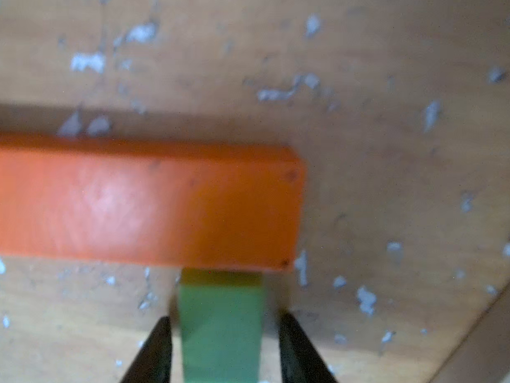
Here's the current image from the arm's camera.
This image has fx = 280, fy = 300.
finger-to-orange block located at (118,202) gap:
2.2 in.
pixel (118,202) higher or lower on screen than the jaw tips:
Higher.
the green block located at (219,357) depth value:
3.4 in.
